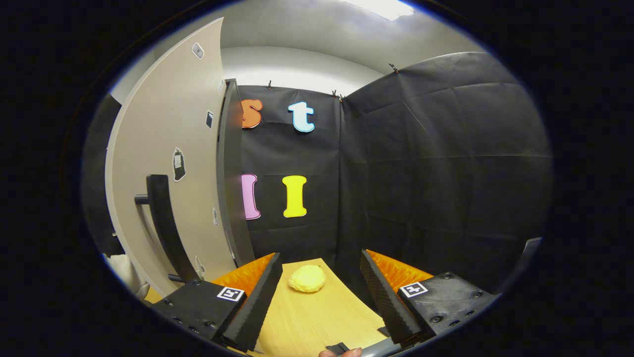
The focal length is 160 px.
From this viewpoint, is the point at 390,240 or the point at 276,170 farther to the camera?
the point at 276,170

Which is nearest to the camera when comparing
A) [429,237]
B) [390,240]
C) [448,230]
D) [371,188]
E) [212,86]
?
[212,86]

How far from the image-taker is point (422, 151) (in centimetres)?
53.3

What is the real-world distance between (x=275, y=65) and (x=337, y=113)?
0.729 metres

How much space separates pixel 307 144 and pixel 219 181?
0.709 metres

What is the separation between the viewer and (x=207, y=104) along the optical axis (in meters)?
0.238

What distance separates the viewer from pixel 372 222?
781 mm

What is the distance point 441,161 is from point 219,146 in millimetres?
720

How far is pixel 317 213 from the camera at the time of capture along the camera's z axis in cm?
100.1

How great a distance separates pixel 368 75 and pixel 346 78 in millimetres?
366

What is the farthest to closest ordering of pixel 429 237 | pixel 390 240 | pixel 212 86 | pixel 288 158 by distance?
pixel 288 158
pixel 390 240
pixel 429 237
pixel 212 86

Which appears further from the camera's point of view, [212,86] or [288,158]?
[288,158]

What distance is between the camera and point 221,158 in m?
0.334

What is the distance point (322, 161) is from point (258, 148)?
16.05 inches

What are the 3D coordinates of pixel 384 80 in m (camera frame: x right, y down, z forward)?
(0.364, -0.636, 0.652)

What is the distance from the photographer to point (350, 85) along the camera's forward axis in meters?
1.162

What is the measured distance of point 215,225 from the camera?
28.6 centimetres

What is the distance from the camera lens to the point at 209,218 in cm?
26.2

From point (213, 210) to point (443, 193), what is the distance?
0.714m

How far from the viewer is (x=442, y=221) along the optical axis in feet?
1.466

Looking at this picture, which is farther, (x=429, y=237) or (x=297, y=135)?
(x=297, y=135)

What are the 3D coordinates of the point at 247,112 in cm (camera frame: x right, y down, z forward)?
(-42.0, -47.4, 79.9)

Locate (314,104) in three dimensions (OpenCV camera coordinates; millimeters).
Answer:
(-24, -609, 986)
